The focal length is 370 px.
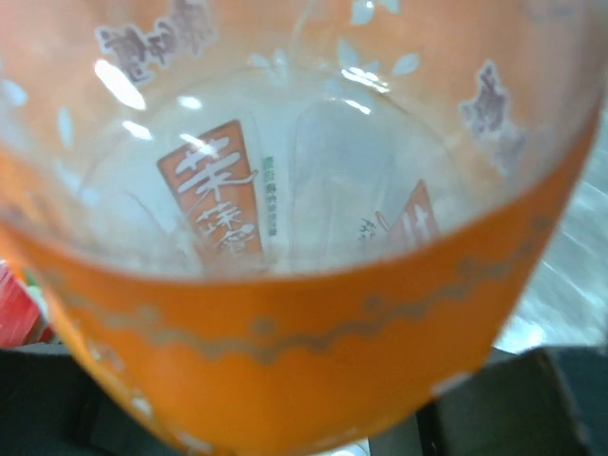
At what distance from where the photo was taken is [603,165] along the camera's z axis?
0.822 feet

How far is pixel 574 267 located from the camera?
252 mm

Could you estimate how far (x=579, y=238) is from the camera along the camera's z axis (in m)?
0.253

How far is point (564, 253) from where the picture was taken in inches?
10.04

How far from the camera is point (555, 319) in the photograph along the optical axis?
25.4cm

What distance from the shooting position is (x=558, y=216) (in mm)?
265

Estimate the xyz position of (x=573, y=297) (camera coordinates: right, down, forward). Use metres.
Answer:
(0.185, 0.046, 0.251)

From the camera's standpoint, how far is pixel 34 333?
0.409 metres

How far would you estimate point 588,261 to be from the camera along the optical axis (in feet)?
0.819

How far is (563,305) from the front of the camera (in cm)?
25.3
